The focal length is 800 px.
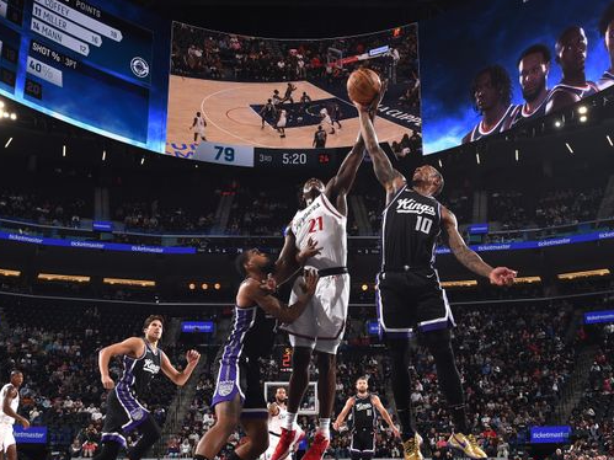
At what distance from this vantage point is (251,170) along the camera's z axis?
119ft

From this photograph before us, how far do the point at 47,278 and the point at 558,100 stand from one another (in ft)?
75.7

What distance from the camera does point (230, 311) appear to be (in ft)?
118

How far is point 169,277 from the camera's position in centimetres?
3637

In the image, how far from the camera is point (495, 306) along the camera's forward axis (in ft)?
114

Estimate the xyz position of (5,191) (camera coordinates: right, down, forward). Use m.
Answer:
(-13.54, -1.75, 36.50)

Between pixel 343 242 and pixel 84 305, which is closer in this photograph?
pixel 343 242

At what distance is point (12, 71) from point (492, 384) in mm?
20005

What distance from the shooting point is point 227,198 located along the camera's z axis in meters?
38.9

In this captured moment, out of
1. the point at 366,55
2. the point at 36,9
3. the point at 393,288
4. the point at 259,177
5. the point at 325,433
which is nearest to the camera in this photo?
the point at 393,288

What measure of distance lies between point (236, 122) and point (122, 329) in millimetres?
9995

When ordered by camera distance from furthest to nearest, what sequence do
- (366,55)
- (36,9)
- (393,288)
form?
(366,55), (36,9), (393,288)

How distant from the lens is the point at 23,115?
32679 mm

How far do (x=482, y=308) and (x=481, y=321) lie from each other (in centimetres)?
115

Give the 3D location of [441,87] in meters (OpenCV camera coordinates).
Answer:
(5.07, -5.38, 29.96)

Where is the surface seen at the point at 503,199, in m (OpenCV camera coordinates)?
(9.25, -1.42, 37.23)

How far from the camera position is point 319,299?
7469 mm

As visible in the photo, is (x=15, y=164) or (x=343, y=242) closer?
(x=343, y=242)

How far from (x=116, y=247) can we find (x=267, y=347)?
27400 millimetres

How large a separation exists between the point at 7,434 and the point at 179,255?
2204 cm

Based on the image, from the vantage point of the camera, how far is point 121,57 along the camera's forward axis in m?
29.6

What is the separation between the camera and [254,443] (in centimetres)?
748

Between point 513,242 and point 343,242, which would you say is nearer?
point 343,242
